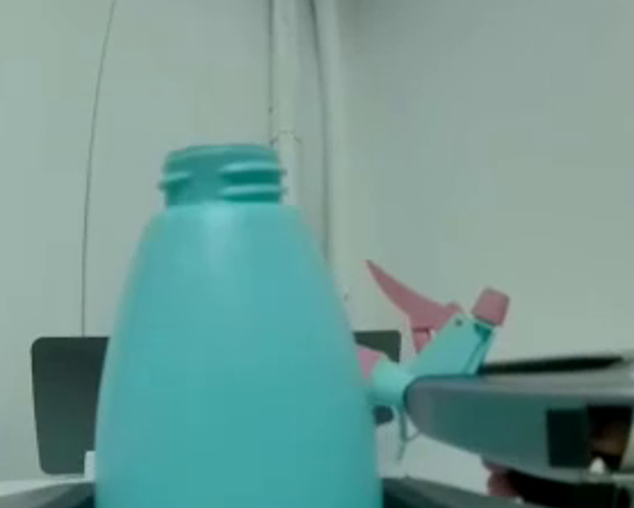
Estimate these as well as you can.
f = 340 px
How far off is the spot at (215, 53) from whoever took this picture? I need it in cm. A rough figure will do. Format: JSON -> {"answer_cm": 96}
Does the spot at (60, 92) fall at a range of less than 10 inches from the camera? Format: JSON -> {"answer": false}
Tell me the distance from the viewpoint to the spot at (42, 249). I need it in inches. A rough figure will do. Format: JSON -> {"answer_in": 23}
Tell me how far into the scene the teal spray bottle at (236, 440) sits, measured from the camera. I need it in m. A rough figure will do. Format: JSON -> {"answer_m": 0.05}
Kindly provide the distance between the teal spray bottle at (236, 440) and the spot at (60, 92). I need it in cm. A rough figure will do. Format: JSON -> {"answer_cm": 94}
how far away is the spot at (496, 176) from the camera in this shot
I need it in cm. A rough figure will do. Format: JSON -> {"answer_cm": 93}
